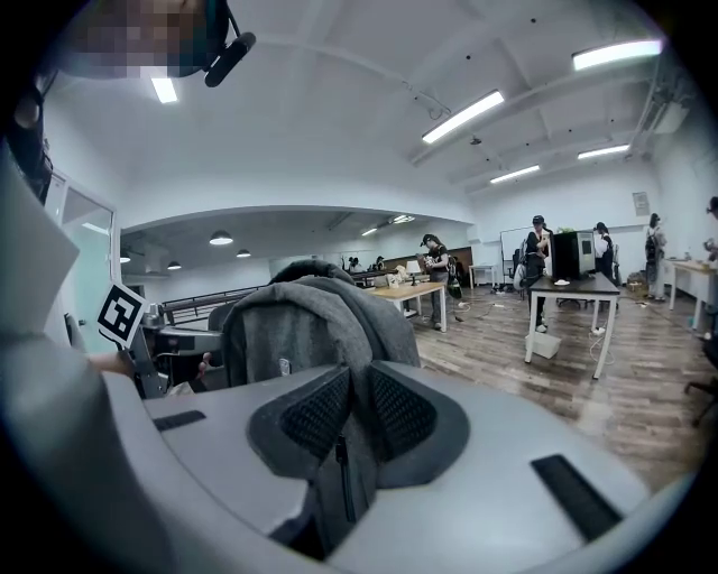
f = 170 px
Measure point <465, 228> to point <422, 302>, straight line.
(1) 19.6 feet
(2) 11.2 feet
(2) 11.2 feet
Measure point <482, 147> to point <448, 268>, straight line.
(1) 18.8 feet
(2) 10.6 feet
(2) 10.6 feet
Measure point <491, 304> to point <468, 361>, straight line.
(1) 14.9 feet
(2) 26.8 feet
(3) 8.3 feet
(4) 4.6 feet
(3) 8.3 feet
